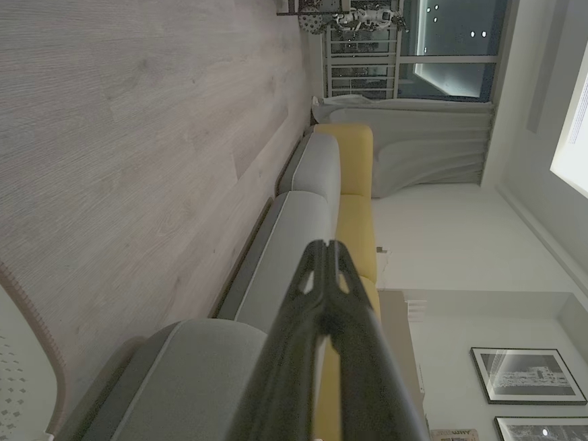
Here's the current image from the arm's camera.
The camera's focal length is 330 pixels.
Let me know the depth of pixel 296,22.
Options: 0.92 meters | 1.31 meters | 2.65 meters | 1.86 meters
=> 2.65 meters
Let me know the depth of pixel 495,252.
Options: 1.76 meters | 2.79 meters
=> 2.79 meters
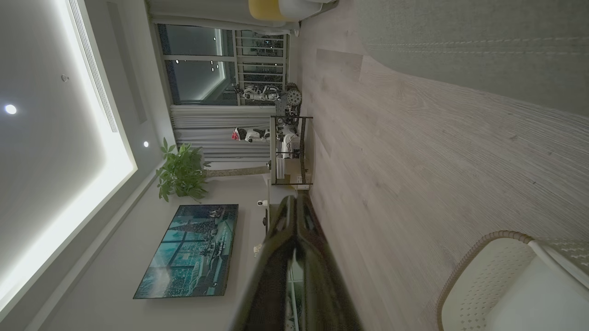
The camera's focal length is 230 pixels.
Let me know the depth of pixel 470,19.
Options: 0.24 meters | 0.51 meters
=> 0.24 meters
Let me know the depth of pixel 375,284.
Options: 1.12 meters | 0.67 meters | 0.40 meters
=> 1.12 meters
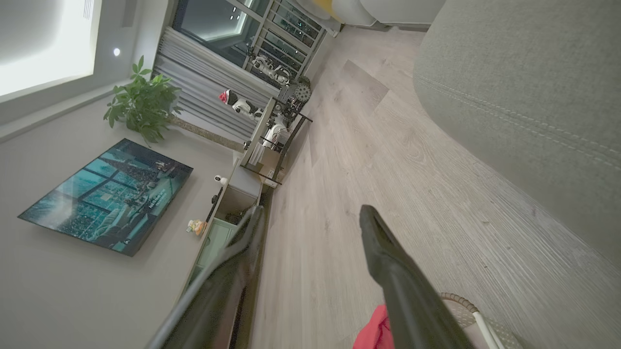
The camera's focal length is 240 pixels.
Let me know the depth of pixel 125,123.
Options: 2.78 meters | 4.53 meters
=> 2.78 meters
Let me know the depth of pixel 53,143.
Options: 4.02 meters | 2.20 meters | 7.34 meters
=> 2.20 meters
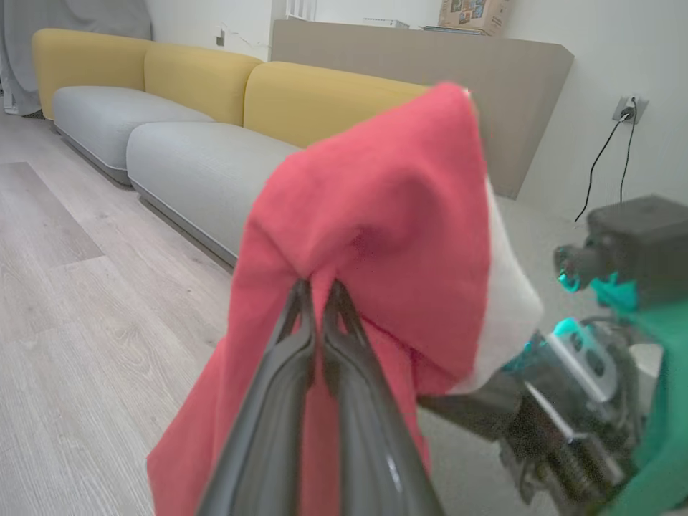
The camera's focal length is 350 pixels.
Let me know the depth of pixel 244,45.
Options: 1.29 meters | 0.77 meters | 3.63 meters | 2.17 meters
=> 2.17 meters
Let me know the depth of pixel 42,185.
Options: 1.56 meters | 2.18 meters | 3.05 meters | 4.28 meters
=> 1.56 meters
